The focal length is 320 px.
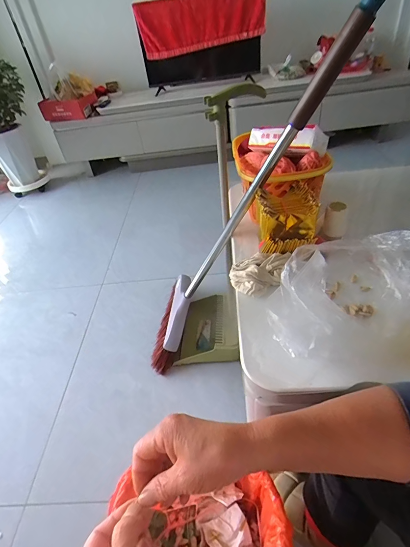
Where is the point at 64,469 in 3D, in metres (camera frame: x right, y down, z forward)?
(-0.372, 0.516, 0.842)

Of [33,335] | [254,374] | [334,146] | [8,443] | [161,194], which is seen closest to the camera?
[254,374]

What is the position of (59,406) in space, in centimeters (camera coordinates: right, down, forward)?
(-45.0, 41.1, 98.4)

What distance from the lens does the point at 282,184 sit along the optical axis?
0.734 metres

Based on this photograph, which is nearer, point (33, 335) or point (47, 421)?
point (47, 421)

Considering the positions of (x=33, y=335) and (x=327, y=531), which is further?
(x=33, y=335)

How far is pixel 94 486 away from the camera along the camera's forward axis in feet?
2.629

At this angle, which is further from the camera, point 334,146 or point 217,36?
point 334,146

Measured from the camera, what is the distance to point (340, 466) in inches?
12.62

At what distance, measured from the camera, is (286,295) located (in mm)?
530

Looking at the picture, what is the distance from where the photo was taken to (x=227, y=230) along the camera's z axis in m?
0.800

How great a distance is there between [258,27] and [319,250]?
7.052 ft

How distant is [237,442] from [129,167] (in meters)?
2.423

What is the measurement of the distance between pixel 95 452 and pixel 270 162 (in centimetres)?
86.7

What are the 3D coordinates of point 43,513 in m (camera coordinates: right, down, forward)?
(-0.388, 0.575, 0.765)

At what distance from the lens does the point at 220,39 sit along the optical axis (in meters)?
2.171

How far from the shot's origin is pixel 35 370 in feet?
3.614

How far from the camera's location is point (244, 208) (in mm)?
743

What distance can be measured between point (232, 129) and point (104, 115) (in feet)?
2.922

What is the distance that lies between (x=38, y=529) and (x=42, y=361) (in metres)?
0.515

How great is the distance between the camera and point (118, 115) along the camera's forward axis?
7.638ft

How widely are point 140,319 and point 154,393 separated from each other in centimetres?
31.5

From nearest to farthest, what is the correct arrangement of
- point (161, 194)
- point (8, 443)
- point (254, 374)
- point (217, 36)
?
point (254, 374) → point (8, 443) → point (161, 194) → point (217, 36)
